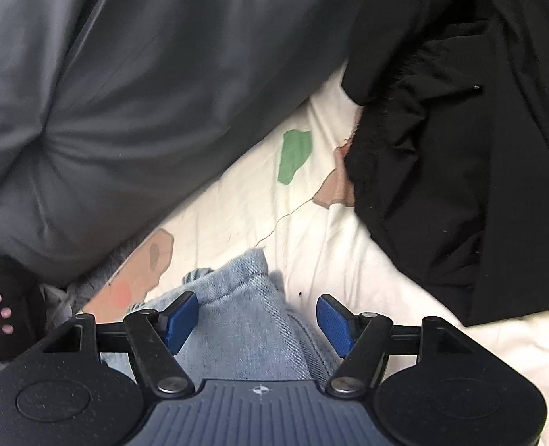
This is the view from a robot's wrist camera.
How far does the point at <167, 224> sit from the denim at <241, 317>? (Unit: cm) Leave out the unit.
23.7

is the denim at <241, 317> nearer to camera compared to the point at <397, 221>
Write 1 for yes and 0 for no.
1

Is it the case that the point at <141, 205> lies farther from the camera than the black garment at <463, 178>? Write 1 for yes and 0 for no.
1

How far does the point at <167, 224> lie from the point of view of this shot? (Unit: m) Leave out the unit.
0.340

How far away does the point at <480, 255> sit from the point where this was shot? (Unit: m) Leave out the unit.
0.133

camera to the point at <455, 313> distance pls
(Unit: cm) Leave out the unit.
13.5

